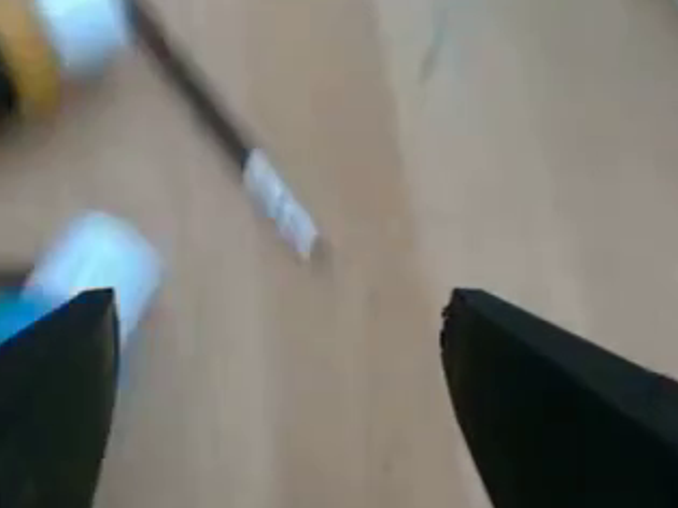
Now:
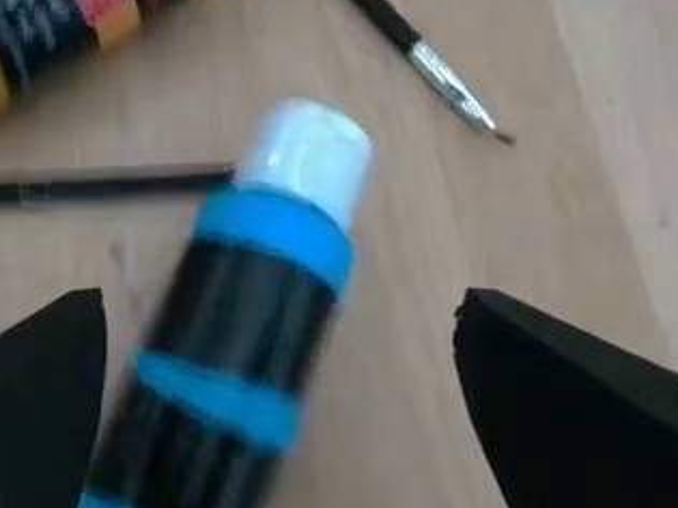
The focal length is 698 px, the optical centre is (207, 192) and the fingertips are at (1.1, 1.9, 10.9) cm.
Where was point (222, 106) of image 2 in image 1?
[54, 211]
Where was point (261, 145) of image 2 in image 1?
[54, 256]
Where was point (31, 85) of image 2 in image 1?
out of view
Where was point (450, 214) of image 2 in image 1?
[259, 321]
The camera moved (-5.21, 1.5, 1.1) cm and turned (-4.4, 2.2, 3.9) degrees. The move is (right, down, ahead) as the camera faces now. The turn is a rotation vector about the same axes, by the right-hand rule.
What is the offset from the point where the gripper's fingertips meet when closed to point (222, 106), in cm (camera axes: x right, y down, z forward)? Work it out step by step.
In image 1: (54, 211)
Lens distortion: small
Without the rotation = (54, 211) rotated by (4.4, -2.2, -3.9) degrees = (25, 169)
Disparity in x = 25 - 222 = -197 px
Pixels from centre = 25 - 207 = -182 px
Depth = (focal length * move right - pixels from centre * move ahead) / disparity = (698 * (-5.21) - (-182) * 1.1) / (-197) = (-3636.58 - (-200.2)) / (-197) = -3436.38 / (-197) = 17.4 cm
Right of the camera = (x - centre x) * depth / focal length = (222 - 207) * 17.4 / 698 = 0.4 cm
Down from the camera = (y - centre y) * depth / focal length = (106 - 192) * 17.4 / 698 = -2.1 cm
Offset = (right, down, depth) - fingertips = (0.4, -2.1, 17.4) - (1.1, 1.9, 10.9) = (-0.7, -4.0, 6.5) cm
Would closing now pinch that exact spot? no
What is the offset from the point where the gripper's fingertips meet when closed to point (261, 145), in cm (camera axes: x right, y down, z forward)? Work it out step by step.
In image 1: (54, 256)
Lens distortion: small
Without the rotation = (54, 256) rotated by (4.4, -2.2, -3.9) degrees = (29, 214)
Disparity in x = 29 - 261 = -232 px
Pixels from centre = 29 - 207 = -178 px
Depth = (focal length * move right - pixels from centre * move ahead) / disparity = (698 * (-5.21) - (-178) * 1.1) / (-232) = (-3636.58 - (-195.8)) / (-232) = -3440.78 / (-232) = 14.8 cm
Right of the camera = (x - centre x) * depth / focal length = (261 - 207) * 14.8 / 698 = 1.1 cm
Down from the camera = (y - centre y) * depth / focal length = (145 - 192) * 14.8 / 698 = -1.0 cm
Offset = (right, down, depth) - fingertips = (1.1, -1.0, 14.8) - (1.1, 1.9, 10.9) = (0.0, -2.9, 3.9) cm
Would closing now pinch that exact spot? no
